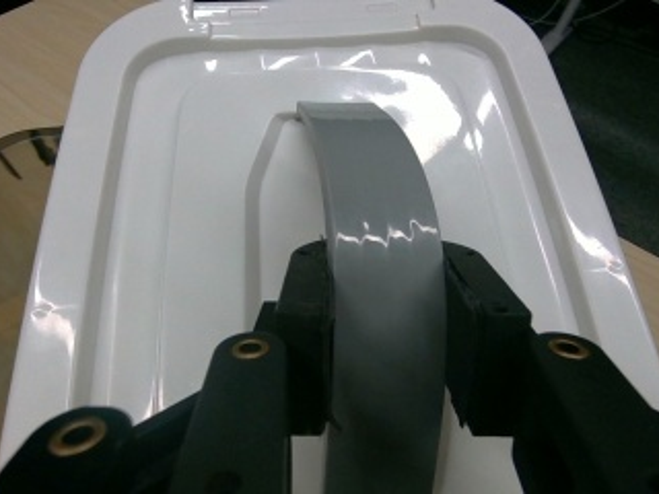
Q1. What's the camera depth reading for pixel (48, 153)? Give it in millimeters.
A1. 283

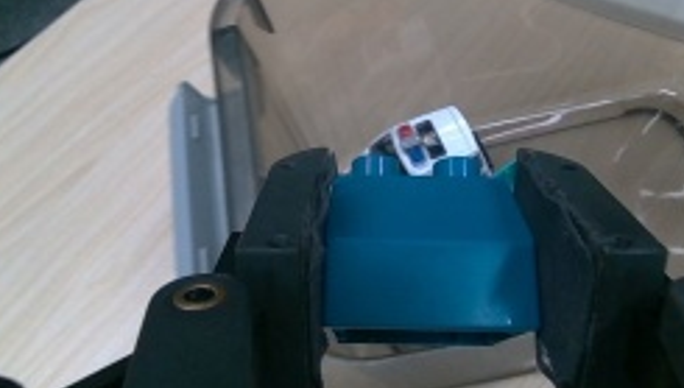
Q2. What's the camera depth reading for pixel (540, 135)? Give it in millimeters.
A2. 312

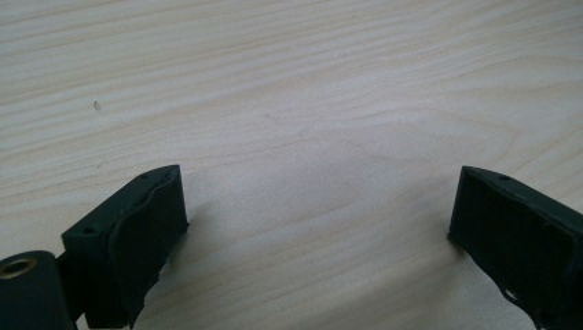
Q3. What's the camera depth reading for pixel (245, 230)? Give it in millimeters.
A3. 99

